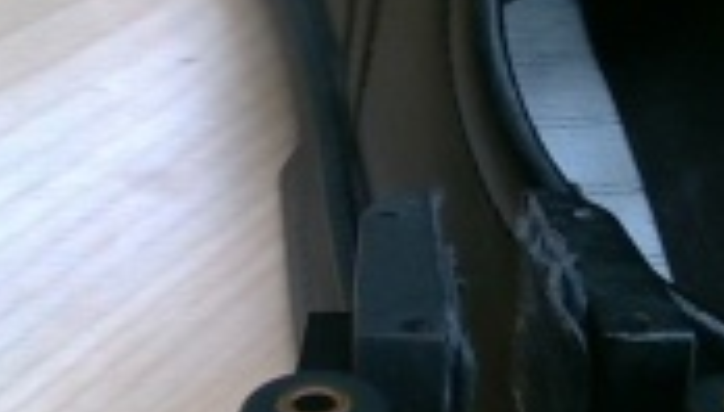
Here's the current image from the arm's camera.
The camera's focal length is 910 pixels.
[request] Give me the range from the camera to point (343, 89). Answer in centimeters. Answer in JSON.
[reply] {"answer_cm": 18.0}
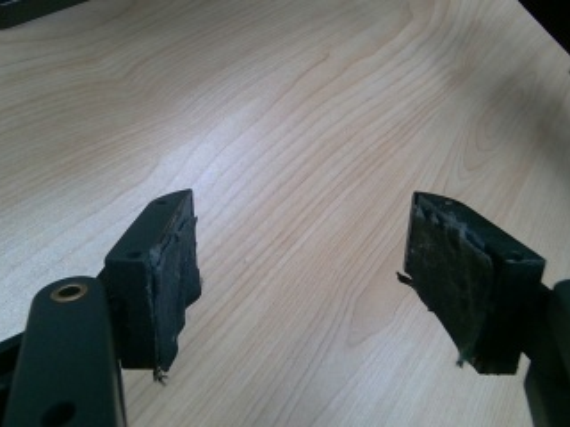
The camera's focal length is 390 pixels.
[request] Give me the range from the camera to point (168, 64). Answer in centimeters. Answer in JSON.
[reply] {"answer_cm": 21.0}
